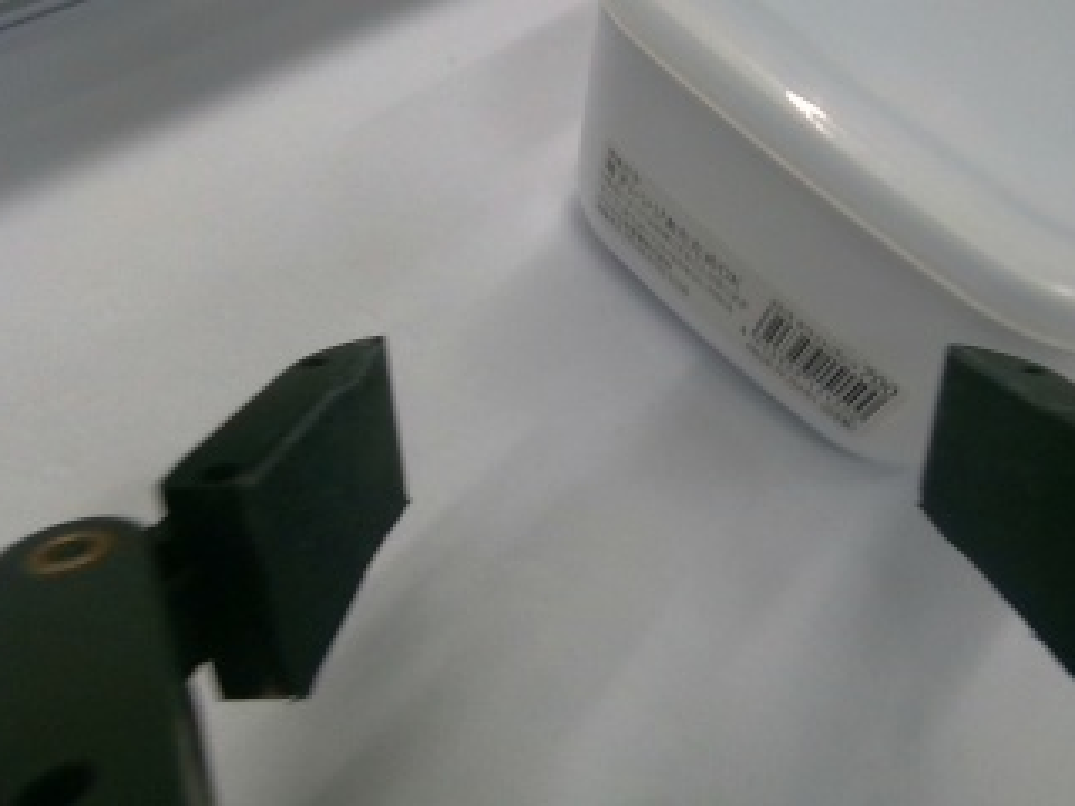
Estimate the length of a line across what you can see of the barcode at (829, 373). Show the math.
Actual span ~ 2.8 cm
Edge pixels: (757, 322), (880, 410)
Span in the image = sqrt((880 - 757)**2 + (410 - 322)**2) = 151 px
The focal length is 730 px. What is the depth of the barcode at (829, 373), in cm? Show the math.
Distance from the camera = focal length * actual span / span in the image = 730 * 2.8 / 151 = 13.5 cm
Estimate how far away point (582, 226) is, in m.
0.165
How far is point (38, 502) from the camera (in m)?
0.119
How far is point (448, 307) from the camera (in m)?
0.149
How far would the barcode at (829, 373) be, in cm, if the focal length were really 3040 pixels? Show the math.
Distance from the camera = focal length * actual span / span in the image = 3040 * 2.8 / 151 = 56.4 cm
